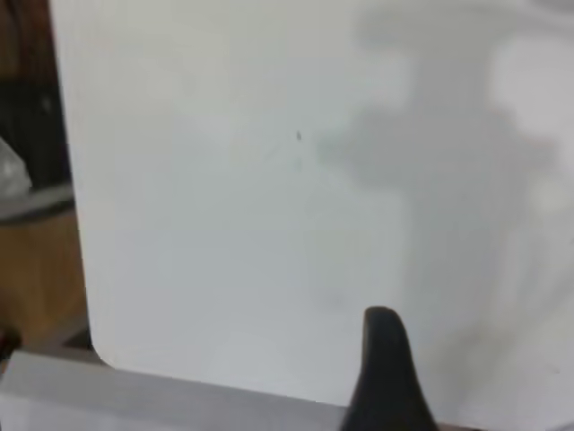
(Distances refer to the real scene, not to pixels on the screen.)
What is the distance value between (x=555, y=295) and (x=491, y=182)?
0.097 metres

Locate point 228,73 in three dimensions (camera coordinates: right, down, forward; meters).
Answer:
(-0.052, -0.120, 0.442)

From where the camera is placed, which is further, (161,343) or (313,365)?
(161,343)

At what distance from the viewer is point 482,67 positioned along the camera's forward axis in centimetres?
38.7

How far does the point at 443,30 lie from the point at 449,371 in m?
0.263

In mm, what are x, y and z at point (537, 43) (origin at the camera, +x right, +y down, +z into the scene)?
(165, -120, 374)

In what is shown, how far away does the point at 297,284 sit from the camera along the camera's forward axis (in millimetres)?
469

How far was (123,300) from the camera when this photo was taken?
0.529 meters

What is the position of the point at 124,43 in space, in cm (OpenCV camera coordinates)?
(-14.1, -14.9, 46.3)

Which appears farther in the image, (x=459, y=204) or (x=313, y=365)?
(x=313, y=365)

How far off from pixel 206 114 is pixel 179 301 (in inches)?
6.87

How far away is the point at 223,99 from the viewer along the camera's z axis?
17.65 inches

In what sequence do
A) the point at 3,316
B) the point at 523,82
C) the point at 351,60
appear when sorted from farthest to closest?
the point at 3,316 → the point at 351,60 → the point at 523,82

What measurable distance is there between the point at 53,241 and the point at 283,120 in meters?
1.586

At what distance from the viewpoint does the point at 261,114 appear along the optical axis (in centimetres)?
44.2

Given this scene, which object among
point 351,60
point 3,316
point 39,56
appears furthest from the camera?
point 3,316

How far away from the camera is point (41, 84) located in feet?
4.882

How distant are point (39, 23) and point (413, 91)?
145.1 cm

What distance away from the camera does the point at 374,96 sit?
41.3cm

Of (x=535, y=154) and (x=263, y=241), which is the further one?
(x=263, y=241)

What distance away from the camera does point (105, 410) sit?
57.5cm

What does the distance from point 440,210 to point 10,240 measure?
5.904 feet

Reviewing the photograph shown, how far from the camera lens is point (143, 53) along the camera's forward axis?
18.09 inches
